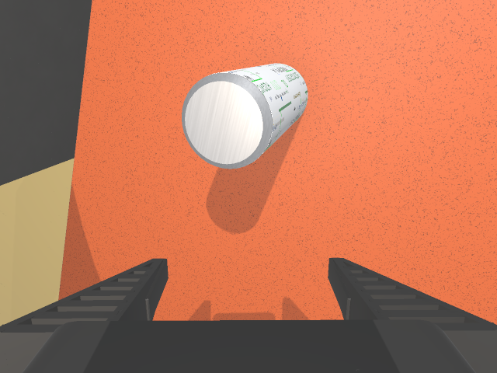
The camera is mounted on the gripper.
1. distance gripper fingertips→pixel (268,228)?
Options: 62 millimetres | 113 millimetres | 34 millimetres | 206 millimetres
206 millimetres
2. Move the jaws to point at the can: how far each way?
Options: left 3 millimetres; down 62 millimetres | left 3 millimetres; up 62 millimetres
left 3 millimetres; up 62 millimetres
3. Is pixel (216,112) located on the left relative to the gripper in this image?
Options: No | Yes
Yes
